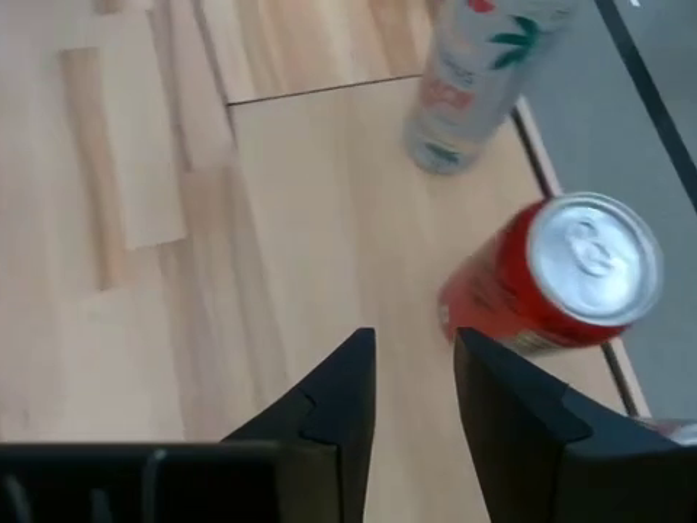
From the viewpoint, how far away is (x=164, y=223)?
1.147 ft

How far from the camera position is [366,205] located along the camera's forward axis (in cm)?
31.6

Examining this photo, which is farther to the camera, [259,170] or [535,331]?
[259,170]

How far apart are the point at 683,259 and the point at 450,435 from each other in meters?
1.39

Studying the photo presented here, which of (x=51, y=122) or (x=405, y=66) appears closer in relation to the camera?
(x=51, y=122)

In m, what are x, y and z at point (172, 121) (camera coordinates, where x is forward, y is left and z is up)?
(0.375, 0.137, 0.109)

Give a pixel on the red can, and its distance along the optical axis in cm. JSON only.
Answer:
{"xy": [553, 276], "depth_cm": 17.5}

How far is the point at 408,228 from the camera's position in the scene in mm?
313

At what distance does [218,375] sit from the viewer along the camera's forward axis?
0.32 meters

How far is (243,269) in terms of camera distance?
1.126ft

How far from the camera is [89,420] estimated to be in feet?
1.00

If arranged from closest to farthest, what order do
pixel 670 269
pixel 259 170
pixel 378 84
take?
pixel 259 170 < pixel 378 84 < pixel 670 269

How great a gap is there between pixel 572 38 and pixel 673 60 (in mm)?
355

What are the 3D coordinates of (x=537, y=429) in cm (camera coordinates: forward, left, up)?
(6.2, -2.6, -2.3)

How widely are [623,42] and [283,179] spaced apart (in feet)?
5.59

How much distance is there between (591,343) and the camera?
18.1 cm

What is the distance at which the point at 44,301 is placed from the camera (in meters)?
0.33

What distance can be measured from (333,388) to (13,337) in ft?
1.08
